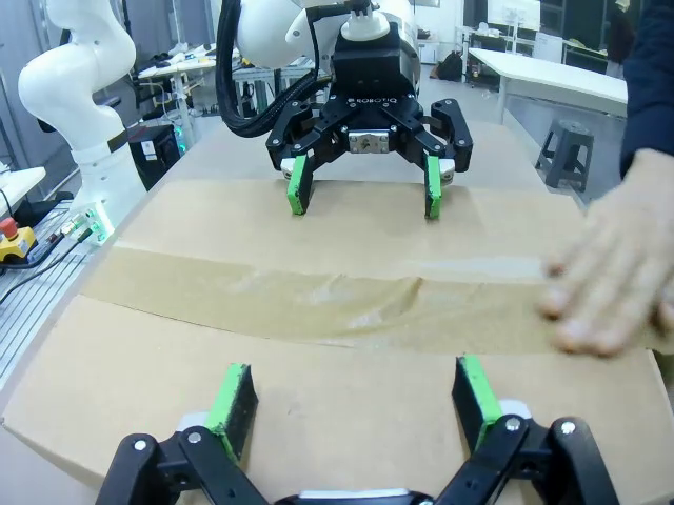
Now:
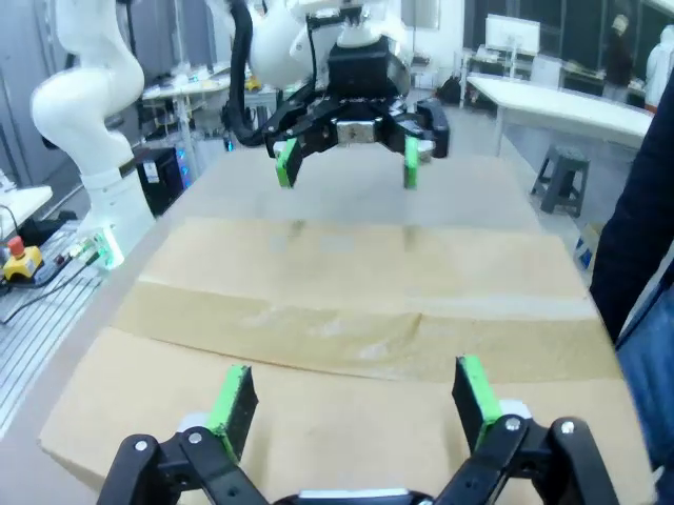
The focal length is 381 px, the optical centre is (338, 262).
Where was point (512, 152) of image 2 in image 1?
[515, 126]
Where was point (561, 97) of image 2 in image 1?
[565, 70]
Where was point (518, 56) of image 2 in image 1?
[520, 31]
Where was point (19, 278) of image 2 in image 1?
[13, 259]
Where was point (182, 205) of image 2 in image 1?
[173, 172]
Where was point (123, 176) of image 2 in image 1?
[113, 149]
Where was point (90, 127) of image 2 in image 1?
[77, 102]
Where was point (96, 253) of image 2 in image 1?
[88, 229]
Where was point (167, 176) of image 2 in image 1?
[165, 153]
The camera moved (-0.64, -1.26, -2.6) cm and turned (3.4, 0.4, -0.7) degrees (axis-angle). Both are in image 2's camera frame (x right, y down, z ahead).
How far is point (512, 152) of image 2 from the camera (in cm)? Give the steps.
Match in image 1: (515, 126)
Lens distortion: too large to triangulate
Estimated depth ≈ 302.3 cm
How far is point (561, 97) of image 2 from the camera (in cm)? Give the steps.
Match in image 1: (565, 70)
Lens distortion: too large to triangulate
Estimated depth ≈ 145.9 cm
